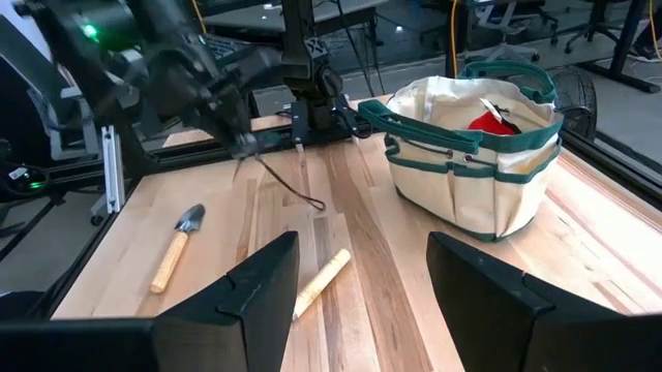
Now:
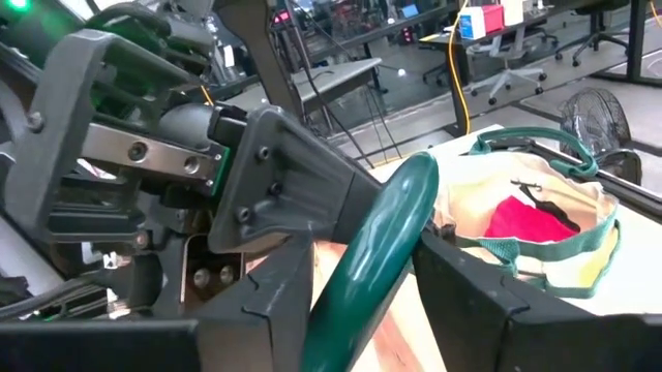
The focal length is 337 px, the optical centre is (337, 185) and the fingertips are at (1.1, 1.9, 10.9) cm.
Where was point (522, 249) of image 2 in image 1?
[485, 138]
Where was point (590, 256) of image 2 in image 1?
[532, 153]
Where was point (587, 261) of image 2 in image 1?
[529, 157]
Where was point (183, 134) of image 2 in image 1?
out of view
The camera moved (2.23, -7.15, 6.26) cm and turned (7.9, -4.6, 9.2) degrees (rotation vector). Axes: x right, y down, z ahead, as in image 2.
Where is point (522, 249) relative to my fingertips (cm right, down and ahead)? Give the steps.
In image 1: (485, 138)
Lens distortion: small
Without the rotation = (485, 138) rotated by (-7.9, 4.6, -9.2) degrees = (510, 158)
Parallax in y = 158 - 249 = -91 px
Pixels from centre = 158 - 185 = -27 px
Depth = (focal length * move down - pixels from centre * move ahead) / parallax = (337 * (-7.15) - (-27) * 6.26) / (-91) = (-2409.55 - (-169.02)) / (-91) = -2240.53 / (-91) = 24.6 cm
Right of the camera: about 13.7 cm
Down from the camera: about 4.7 cm
Offset = (right, down, depth) - fingertips = (13.7, 4.7, 24.6) - (1.1, 1.9, 10.9) = (12.6, 2.8, 13.7) cm
Between the fingers? no
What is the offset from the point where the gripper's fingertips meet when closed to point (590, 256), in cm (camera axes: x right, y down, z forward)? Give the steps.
In image 1: (532, 153)
Lens distortion: small
Without the rotation = (532, 153) rotated by (-7.9, 4.6, -9.2) degrees = (563, 165)
Parallax in y = 165 - 256 = -91 px
Pixels from centre = 165 - 185 = -20 px
Depth = (focal length * move down - pixels from centre * move ahead) / parallax = (337 * (-7.15) - (-20) * 6.26) / (-91) = (-2409.55 - (-125.2)) / (-91) = -2284.35 / (-91) = 25.1 cm
Right of the camera: about 19.1 cm
Down from the camera: about 5.4 cm
Offset = (right, down, depth) - fingertips = (19.1, 5.4, 25.1) - (1.1, 1.9, 10.9) = (18.0, 3.5, 14.2) cm
Between the fingers? no
